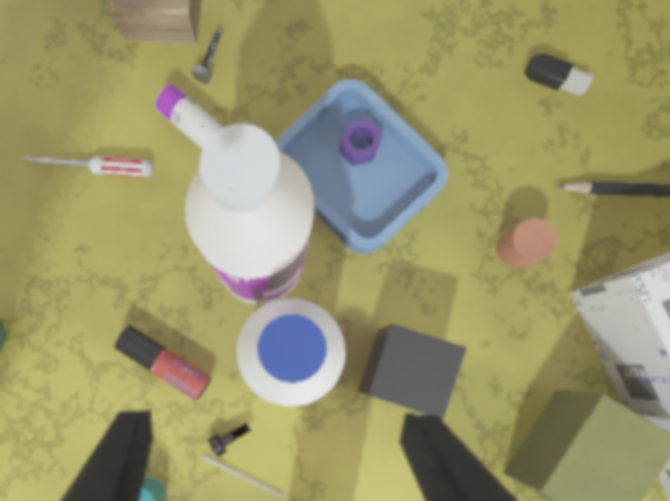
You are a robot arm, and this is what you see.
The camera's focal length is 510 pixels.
From the battery at (163, 362) to the cube at (412, 370) it is 16.2 centimeters.
The depth at pixel (586, 265) is 39.4 centimeters.
In the comparison between the bottle at (290, 352) and the bolt at (227, 440), the closer to the camera is the bottle.
From the viewpoint of this photo, the cube at (412, 370) is 31.8 centimeters away.
The depth of the battery at (163, 362) is 32.6 centimeters.
Judging by eye, pixel (194, 354) is 34.9 centimeters from the camera.
The picture puts pixel (144, 241) at a depth of 36.5 centimeters.
Along the camera's viewing axis, pixel (257, 23) is 41.1 centimeters out.
